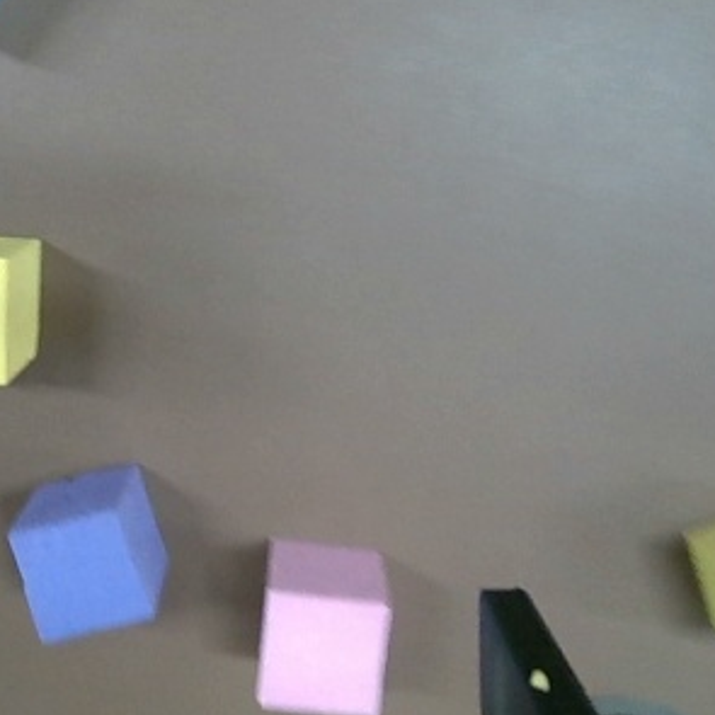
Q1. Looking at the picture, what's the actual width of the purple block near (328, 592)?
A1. 5.9cm

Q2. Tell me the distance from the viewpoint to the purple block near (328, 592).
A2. 45.4cm

